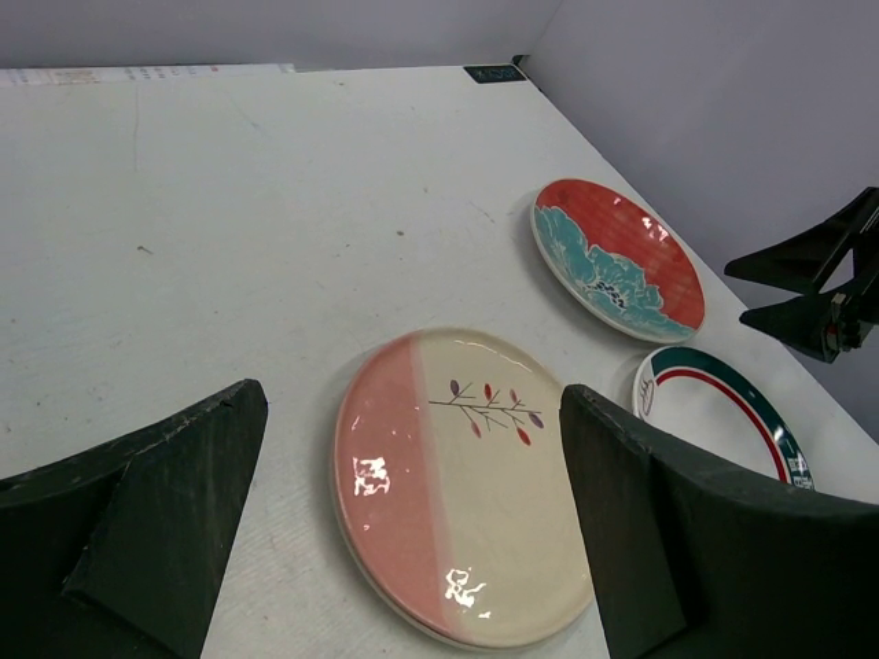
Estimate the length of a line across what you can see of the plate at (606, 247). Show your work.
Actual size: about 21.2 cm
Opposite edges: (537, 198), (700, 324)
Size in pixels = sqrt((700 - 537)^2 + (324 - 198)^2) = 206 px
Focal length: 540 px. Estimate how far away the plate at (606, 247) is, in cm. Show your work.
Depth = focal length * actual size / size in pixels = 540 * 21.2 / 206 = 55.6 cm
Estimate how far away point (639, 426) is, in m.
0.108
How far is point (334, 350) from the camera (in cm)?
38.5
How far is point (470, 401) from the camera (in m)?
0.383
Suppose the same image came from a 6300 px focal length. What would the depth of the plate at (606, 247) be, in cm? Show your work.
Depth = focal length * actual size / size in pixels = 6300 * 21.2 / 206 = 648.3 cm
